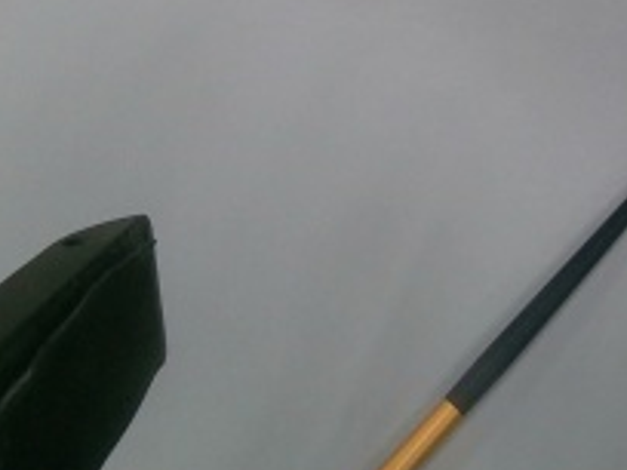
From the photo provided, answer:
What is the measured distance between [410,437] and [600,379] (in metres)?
0.056

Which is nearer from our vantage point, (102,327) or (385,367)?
(102,327)

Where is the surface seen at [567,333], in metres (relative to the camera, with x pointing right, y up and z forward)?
(0.073, -0.029, 0.187)

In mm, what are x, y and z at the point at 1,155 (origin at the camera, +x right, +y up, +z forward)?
(-101, 26, 230)

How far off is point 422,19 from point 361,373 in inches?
4.85

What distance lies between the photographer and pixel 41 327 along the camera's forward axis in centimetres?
7.1

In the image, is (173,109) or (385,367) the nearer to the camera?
(385,367)

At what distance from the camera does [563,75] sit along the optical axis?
215 mm

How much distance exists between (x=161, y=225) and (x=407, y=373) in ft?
0.289

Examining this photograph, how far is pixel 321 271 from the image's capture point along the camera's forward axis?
0.203 m

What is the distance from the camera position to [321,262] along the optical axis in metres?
0.204

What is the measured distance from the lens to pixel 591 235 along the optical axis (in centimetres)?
19.4

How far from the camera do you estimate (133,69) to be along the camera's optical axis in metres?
0.235

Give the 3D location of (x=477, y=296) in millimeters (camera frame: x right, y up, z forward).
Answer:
(49, -18, 194)

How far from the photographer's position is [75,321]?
0.075 metres

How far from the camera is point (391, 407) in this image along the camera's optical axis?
0.187 meters

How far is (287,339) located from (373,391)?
29mm

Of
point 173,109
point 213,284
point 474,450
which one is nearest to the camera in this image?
point 474,450

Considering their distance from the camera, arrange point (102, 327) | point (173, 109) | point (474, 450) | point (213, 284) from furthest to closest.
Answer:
point (173, 109) > point (213, 284) > point (474, 450) > point (102, 327)

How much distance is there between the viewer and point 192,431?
0.192 m

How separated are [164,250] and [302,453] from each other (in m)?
0.074

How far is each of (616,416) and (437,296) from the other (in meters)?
0.059

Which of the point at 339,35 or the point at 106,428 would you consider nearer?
the point at 106,428
